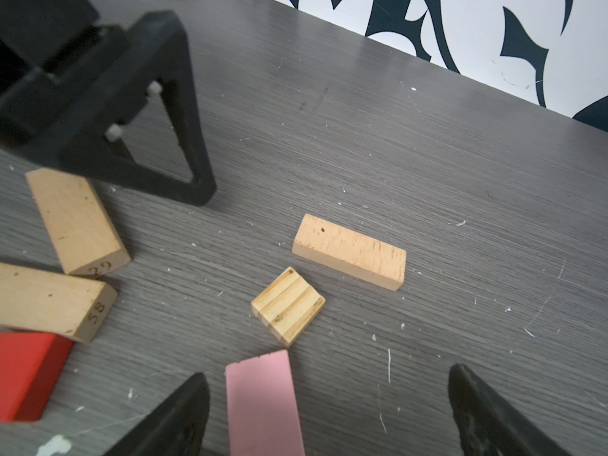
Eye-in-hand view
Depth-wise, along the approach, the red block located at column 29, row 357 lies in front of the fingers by 0.012 meters.
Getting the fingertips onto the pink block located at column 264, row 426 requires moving 0.028 meters left, 0.033 meters down and 0.001 meters forward.
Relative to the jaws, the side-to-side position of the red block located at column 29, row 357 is 0.125 meters left.
